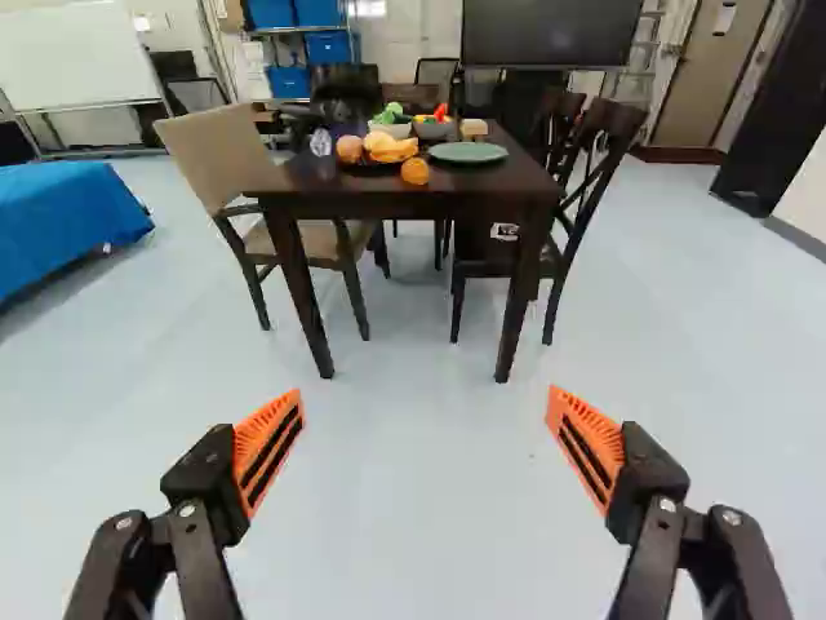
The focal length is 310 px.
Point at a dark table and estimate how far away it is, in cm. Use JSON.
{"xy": [387, 204], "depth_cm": 74.3}
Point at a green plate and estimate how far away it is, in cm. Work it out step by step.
Position in the image: (470, 151)
Edges: (429, 153), (507, 153)
Apparent span = 507 - 429 = 78 px
True span: about 25.0 cm
Distance = focal length * true span / apparent span = 310 * 25.0 / 78 = 99.4 cm
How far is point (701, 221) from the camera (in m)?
2.426
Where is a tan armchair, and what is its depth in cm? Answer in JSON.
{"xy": [226, 155], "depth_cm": 105.2}
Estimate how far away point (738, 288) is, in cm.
169.7
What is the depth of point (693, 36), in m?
3.463
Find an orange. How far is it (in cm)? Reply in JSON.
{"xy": [414, 171], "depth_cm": 74.7}
